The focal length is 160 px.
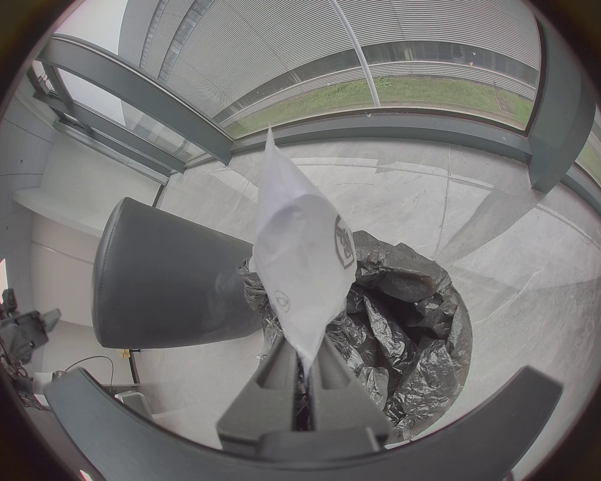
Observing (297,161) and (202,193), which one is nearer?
(297,161)

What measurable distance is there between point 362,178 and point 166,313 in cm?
53.0

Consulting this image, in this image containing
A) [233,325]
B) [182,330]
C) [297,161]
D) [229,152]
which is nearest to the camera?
[182,330]

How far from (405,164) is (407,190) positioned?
75mm

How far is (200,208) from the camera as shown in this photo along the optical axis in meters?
0.967

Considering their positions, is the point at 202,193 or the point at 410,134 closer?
the point at 410,134

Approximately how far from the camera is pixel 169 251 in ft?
0.718

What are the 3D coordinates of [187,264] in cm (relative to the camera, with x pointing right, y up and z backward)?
(-19.8, -4.2, -24.9)

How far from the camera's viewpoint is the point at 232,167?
849mm

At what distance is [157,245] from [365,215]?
429 millimetres

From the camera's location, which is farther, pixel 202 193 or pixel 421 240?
pixel 202 193

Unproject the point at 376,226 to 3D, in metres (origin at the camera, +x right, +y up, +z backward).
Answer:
(0.181, 0.033, -0.363)

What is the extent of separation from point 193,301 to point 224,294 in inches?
2.61

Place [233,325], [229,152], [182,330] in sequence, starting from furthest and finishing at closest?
[229,152] → [233,325] → [182,330]

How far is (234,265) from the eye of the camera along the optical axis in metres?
0.335

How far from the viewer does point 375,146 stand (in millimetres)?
401

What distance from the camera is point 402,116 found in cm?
33.6

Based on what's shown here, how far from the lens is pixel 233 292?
327 mm

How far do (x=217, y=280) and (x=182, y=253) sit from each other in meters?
0.090

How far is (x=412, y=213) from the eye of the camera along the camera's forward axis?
1.048ft

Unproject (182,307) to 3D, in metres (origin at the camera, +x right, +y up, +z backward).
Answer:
(-0.213, -0.121, -0.239)

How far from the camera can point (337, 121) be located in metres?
0.457

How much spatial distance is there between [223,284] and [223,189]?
0.706 m
